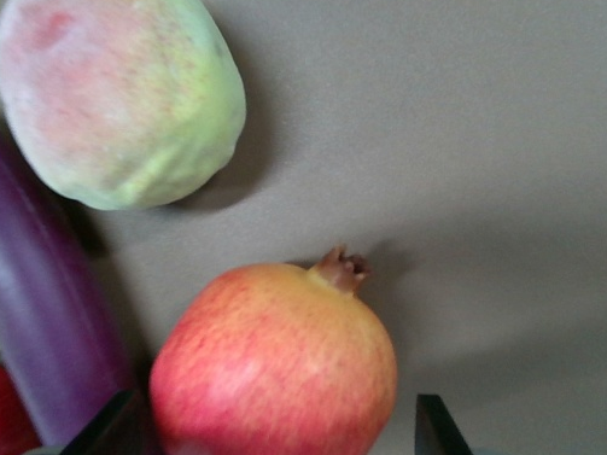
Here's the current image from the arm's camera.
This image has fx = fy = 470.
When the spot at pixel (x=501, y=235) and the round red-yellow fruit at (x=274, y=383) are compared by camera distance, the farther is the spot at pixel (x=501, y=235).
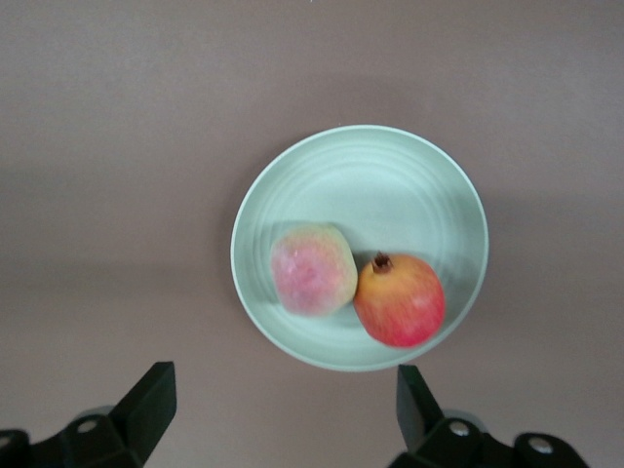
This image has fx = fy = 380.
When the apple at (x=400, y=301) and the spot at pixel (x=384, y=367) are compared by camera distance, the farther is the spot at pixel (x=384, y=367).
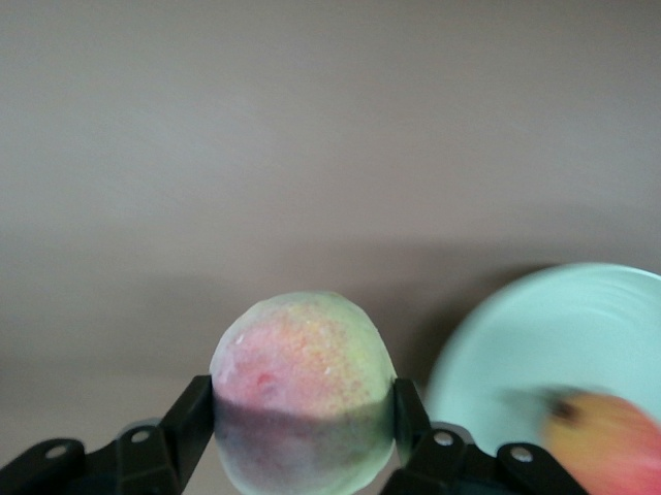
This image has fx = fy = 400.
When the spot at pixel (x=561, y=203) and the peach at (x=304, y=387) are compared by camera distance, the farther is the spot at pixel (x=561, y=203).
